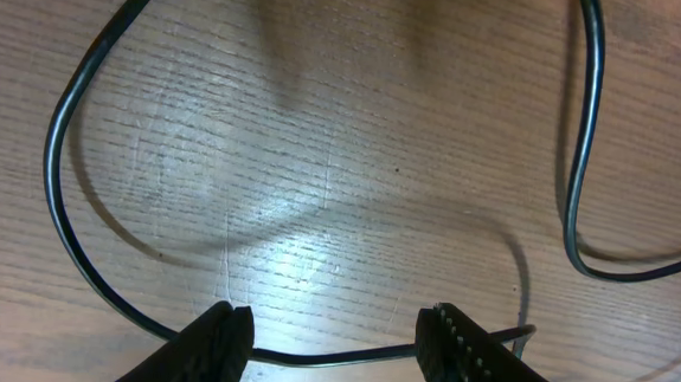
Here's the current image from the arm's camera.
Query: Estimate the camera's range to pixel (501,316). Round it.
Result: 21cm
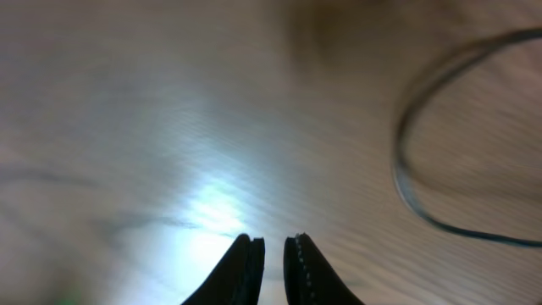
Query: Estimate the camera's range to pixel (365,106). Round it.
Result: 18cm
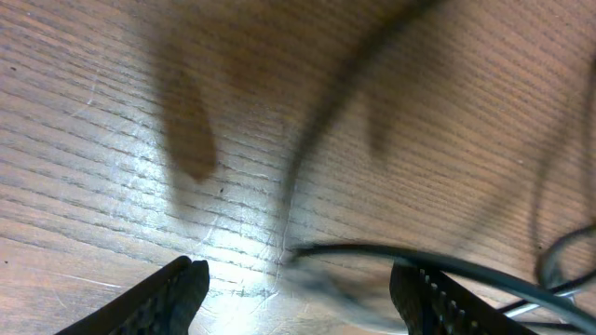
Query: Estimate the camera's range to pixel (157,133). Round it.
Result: 11cm
